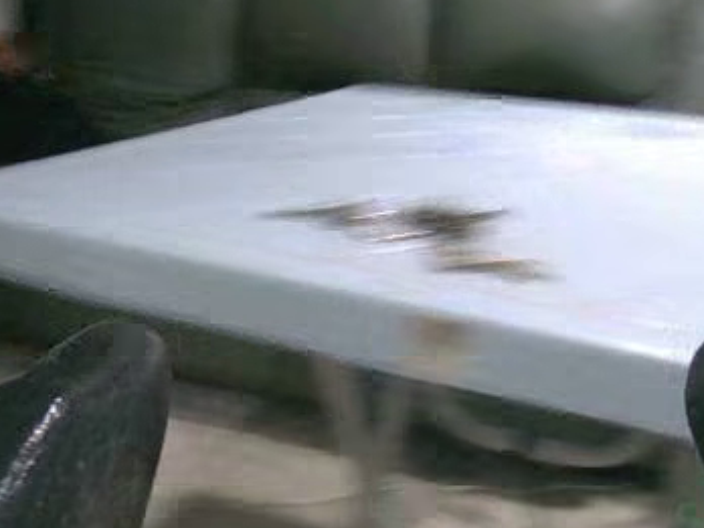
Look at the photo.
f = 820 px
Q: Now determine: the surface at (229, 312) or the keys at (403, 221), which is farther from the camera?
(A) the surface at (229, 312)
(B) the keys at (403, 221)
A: B
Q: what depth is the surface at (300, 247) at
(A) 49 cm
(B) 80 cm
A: A
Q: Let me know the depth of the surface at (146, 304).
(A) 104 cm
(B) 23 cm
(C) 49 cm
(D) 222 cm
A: C
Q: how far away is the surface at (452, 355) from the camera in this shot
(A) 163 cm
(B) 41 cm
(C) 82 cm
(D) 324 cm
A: B
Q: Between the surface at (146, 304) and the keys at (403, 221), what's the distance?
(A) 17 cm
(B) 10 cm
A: A
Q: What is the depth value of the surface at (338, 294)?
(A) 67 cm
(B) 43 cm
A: B
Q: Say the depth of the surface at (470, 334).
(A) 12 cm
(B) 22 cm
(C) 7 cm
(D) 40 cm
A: D
